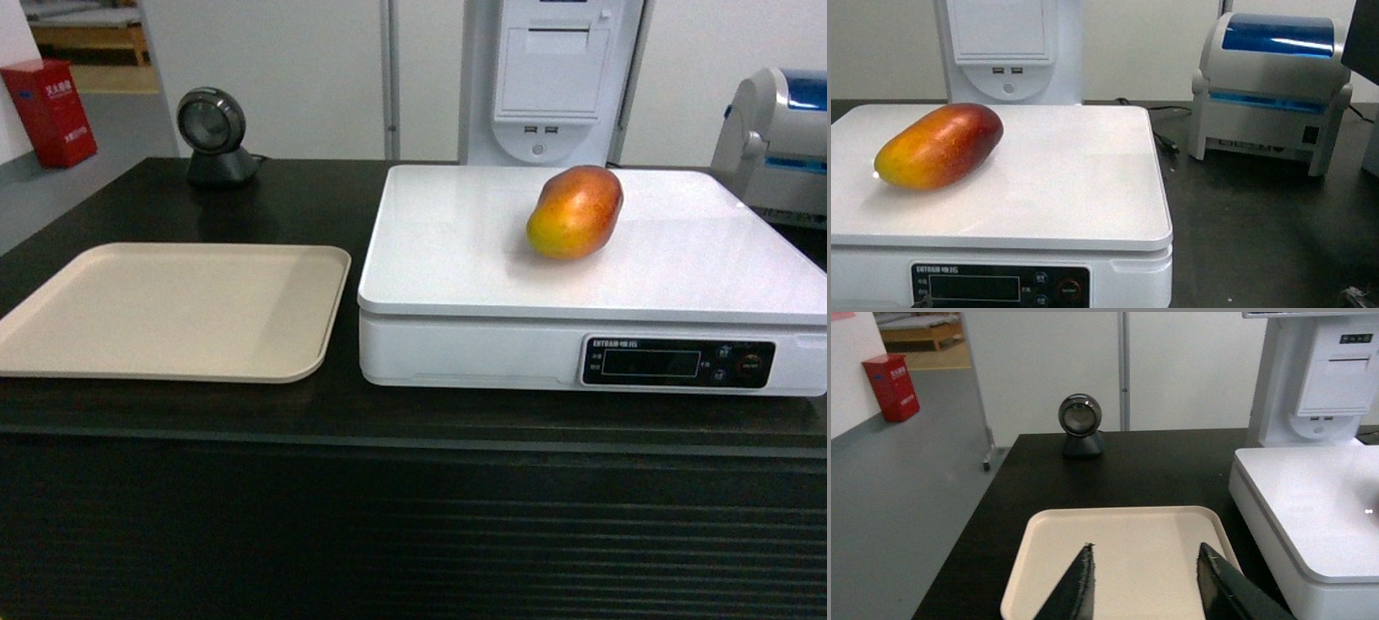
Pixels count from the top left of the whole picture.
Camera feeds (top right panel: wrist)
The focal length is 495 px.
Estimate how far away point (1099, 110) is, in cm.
58.1
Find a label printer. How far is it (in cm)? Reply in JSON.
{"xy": [1272, 85], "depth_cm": 58.5}
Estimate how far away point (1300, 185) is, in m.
0.608
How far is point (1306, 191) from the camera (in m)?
0.595
